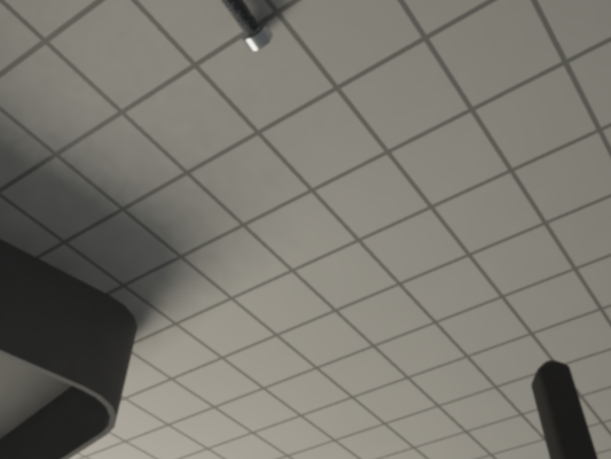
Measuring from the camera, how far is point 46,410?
1.278 ft

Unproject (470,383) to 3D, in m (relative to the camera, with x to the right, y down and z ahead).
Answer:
(0.089, 0.083, 0.379)

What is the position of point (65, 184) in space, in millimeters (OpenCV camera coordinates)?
(-95, -18, 280)

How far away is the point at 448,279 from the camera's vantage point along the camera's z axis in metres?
0.318

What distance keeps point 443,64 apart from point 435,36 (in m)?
0.012

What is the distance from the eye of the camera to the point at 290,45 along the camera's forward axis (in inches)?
9.17

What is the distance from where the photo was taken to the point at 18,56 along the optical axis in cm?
23.8

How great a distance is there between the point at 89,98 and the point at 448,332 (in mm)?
201

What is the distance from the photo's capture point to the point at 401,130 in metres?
0.258

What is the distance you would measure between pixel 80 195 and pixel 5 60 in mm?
64

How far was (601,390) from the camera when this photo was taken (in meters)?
0.383

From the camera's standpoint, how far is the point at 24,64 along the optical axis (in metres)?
0.241

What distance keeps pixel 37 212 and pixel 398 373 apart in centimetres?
19.8

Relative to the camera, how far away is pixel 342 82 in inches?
9.57
